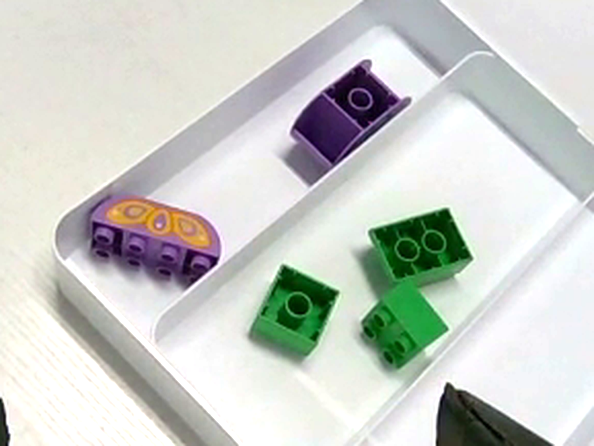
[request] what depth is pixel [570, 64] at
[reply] 54.0 cm
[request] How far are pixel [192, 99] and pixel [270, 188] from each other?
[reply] 6.9 cm
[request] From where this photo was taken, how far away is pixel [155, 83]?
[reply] 46.0 cm
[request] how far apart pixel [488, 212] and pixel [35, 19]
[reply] 27.8 cm
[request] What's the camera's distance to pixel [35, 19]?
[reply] 46.3 cm
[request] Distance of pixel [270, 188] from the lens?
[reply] 44.3 cm
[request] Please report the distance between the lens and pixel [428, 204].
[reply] 45.9 cm
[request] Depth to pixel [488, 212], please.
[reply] 46.6 cm
